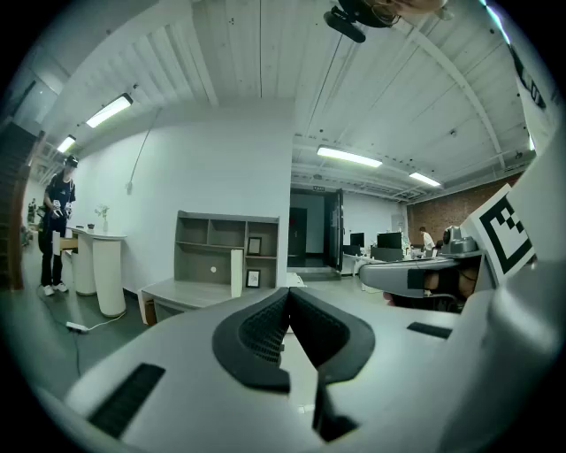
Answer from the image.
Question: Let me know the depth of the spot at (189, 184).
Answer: 1086mm.

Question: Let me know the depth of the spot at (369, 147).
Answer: 2095mm.

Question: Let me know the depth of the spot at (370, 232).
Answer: 3903mm.

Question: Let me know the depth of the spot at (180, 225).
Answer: 983mm.

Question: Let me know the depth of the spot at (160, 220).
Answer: 1023mm.

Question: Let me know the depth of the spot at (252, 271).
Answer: 1085mm.

